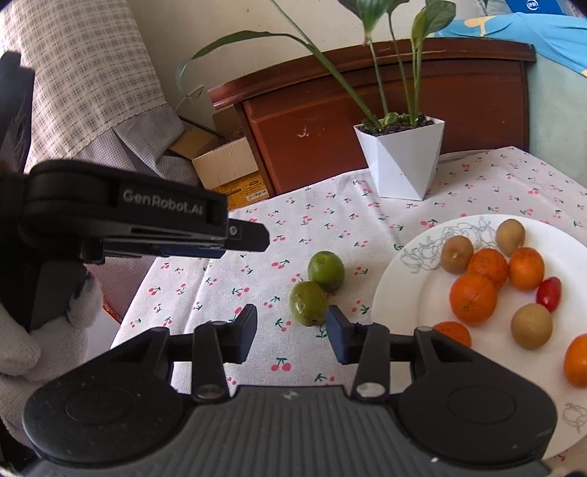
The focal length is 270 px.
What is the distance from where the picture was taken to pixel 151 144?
0.440 m

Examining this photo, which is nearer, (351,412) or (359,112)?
(351,412)

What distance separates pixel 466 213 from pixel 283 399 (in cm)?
26.9

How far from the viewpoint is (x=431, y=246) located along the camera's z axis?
0.202m

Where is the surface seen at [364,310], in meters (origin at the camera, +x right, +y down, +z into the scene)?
(0.054, 0.046, 0.191)

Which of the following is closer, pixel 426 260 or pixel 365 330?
pixel 365 330

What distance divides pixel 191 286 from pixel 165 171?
281 millimetres

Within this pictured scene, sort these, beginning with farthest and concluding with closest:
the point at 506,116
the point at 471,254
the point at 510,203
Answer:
the point at 506,116 → the point at 510,203 → the point at 471,254

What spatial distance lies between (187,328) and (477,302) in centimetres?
22.9

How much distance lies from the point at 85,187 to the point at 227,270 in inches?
8.68

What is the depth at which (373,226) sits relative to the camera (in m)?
0.268

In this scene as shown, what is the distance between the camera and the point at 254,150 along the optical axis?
14.23 inches

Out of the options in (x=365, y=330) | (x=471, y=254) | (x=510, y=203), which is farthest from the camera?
(x=510, y=203)

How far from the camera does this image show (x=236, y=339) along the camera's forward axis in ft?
0.300

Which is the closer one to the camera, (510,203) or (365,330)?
(365,330)

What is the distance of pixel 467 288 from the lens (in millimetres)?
138

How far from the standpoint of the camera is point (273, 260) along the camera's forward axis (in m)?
0.277

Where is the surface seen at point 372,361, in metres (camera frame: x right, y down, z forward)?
(0.023, 0.032, 0.070)

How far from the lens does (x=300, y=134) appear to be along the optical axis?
0.338 m

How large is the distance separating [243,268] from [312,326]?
0.112m

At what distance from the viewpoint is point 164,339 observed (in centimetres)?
7.8

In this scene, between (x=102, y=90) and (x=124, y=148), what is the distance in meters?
0.127

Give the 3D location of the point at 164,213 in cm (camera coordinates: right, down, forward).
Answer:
(-4.4, -1.2, 8.9)
